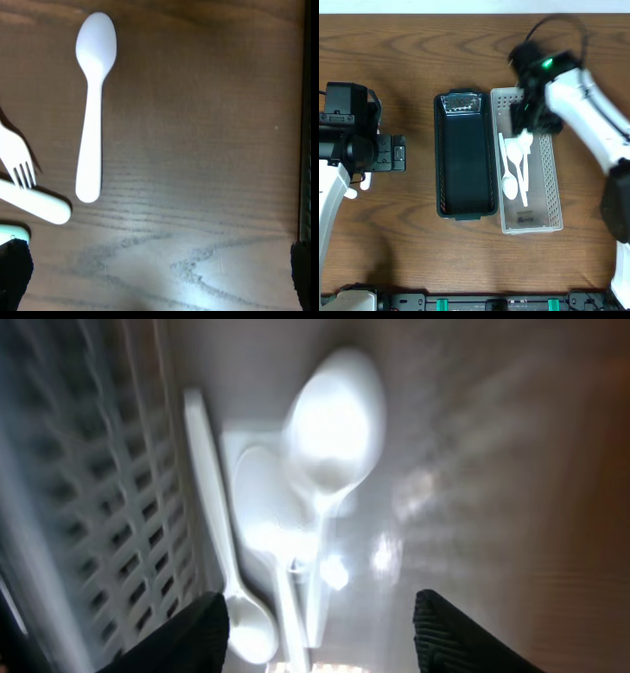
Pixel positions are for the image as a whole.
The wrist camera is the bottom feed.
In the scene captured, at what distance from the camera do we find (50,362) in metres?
0.094

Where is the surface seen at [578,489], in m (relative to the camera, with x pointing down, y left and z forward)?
(-0.003, -0.127, 0.174)

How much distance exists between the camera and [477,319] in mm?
145

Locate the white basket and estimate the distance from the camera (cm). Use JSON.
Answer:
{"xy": [105, 511], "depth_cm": 12.1}

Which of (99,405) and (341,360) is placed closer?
(99,405)

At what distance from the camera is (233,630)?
21.3 centimetres

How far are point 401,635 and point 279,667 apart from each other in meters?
0.081

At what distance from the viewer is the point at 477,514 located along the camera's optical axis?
18.4 centimetres

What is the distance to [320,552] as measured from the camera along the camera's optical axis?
0.643 feet

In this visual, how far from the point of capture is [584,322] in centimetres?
14.3

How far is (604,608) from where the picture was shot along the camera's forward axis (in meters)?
0.204

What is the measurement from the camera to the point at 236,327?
0.149 metres

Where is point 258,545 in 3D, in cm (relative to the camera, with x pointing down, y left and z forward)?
(2.6, 3.0, 18.9)

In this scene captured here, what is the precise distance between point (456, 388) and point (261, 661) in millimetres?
192

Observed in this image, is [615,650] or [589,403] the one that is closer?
[589,403]

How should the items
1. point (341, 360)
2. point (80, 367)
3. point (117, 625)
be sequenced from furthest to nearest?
1. point (341, 360)
2. point (117, 625)
3. point (80, 367)

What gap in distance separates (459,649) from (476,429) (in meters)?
0.121

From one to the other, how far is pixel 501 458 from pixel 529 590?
8.4 cm
